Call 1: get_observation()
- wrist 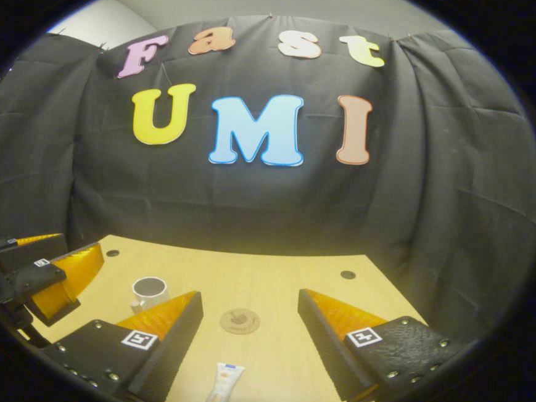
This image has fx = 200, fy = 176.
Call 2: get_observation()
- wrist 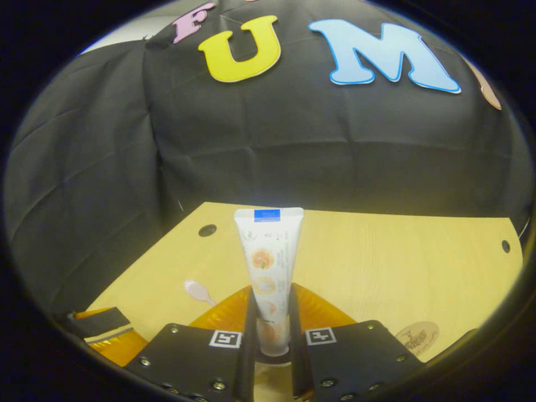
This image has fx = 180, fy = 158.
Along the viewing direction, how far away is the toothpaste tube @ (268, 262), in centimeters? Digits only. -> 10.2
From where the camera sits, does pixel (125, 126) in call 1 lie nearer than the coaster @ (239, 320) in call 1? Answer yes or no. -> No
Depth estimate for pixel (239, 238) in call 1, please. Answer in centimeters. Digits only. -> 79.3
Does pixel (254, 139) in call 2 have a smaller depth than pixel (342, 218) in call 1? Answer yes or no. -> Yes
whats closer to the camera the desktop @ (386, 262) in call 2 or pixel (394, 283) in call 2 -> pixel (394, 283) in call 2
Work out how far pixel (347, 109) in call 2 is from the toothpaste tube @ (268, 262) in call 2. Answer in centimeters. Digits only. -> 45.0
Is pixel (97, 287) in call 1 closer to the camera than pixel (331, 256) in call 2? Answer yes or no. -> No
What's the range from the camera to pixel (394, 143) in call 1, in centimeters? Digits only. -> 69.3
